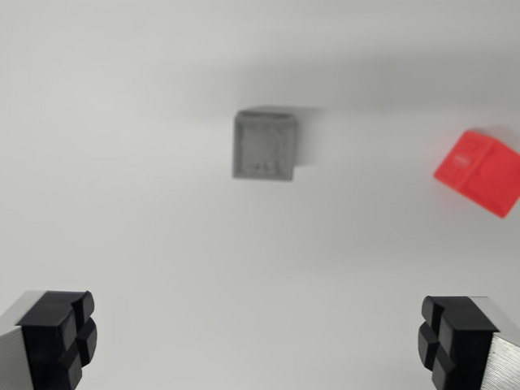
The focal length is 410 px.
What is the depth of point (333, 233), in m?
0.434
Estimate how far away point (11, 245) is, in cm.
44.2
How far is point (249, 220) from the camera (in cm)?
43.1
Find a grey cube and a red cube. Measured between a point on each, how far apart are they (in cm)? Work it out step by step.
Grey cube: pixel (264, 134), depth ~ 35.4 cm
Red cube: pixel (481, 168), depth ~ 36.1 cm
Difference in the image plane ~ 19.1 cm
Depth difference = 36.1 - 35.4 = 0.7 cm
Distance = sqrt(difference in the image plane**2 + depth difference**2) = sqrt(19.1**2 + 0.7**2) = 19.1 cm
